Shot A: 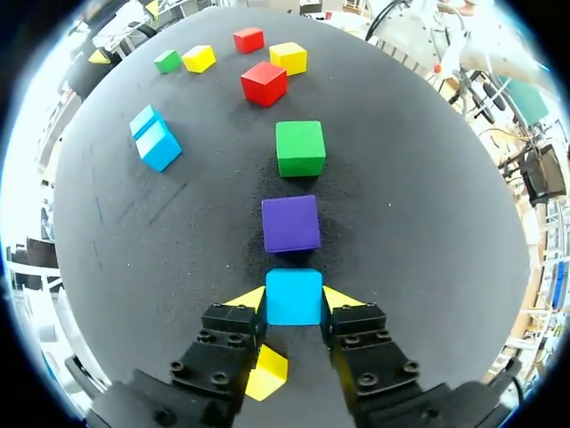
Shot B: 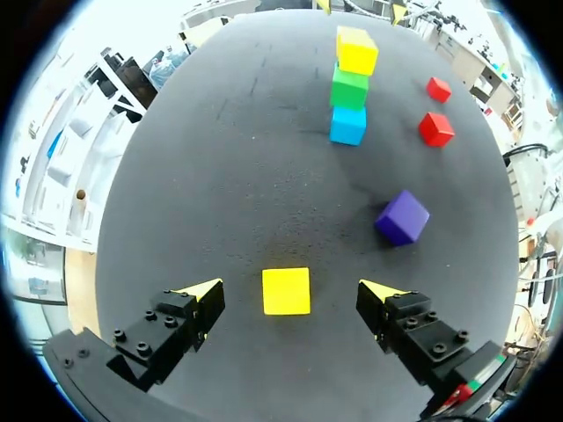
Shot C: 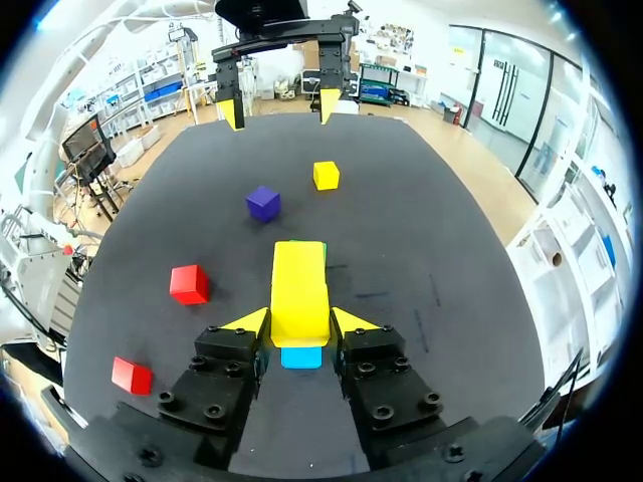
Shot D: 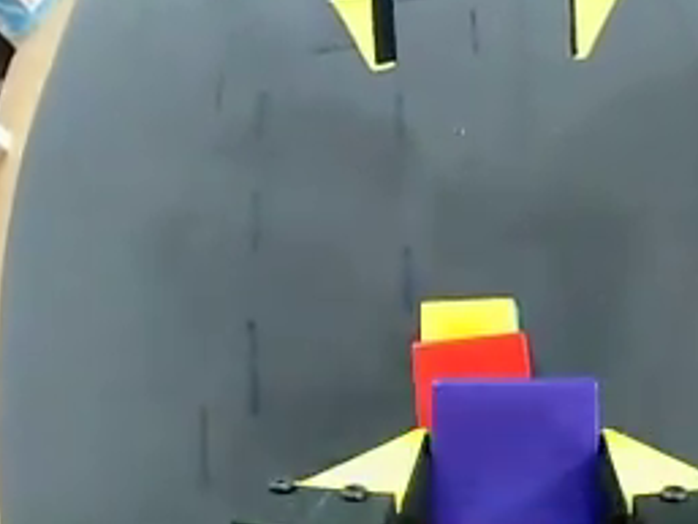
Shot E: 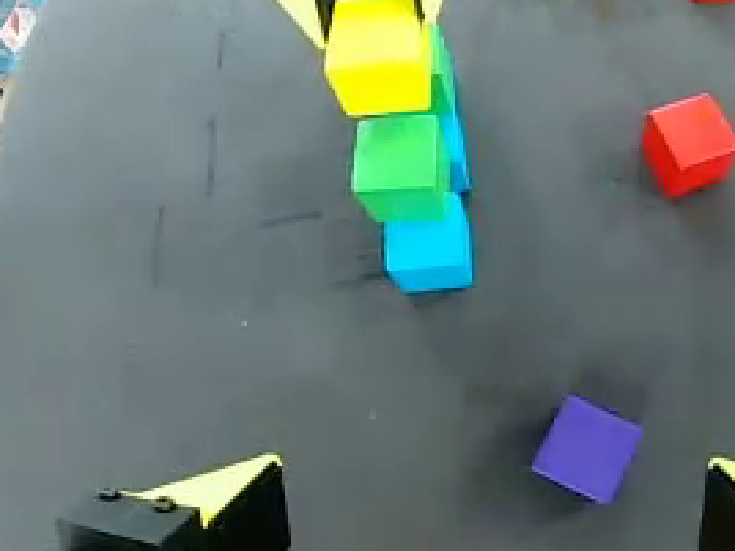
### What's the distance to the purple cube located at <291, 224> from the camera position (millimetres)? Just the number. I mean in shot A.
101

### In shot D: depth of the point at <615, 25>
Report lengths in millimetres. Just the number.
289

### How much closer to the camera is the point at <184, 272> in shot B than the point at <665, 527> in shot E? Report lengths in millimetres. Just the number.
41

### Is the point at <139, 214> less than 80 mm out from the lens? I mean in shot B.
no

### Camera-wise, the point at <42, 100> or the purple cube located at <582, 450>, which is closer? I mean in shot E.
purple cube located at <582, 450>

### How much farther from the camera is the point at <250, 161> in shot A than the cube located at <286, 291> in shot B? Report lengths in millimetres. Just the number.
31

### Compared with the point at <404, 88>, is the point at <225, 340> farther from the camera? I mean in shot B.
no

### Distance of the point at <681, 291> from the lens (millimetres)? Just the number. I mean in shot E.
213

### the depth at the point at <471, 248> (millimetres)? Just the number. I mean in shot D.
277

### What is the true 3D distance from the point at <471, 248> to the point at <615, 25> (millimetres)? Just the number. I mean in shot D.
162

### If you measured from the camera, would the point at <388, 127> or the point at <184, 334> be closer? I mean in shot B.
point at <184, 334>

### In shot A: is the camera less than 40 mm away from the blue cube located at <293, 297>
no

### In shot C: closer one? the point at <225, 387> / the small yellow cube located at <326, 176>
point at <225, 387>

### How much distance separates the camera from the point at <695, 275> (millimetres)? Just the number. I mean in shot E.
213

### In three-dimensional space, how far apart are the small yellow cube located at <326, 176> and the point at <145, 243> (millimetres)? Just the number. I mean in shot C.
281

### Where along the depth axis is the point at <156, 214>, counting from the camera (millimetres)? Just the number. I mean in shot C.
279

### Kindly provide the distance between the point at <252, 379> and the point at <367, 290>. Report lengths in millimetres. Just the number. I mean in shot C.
165

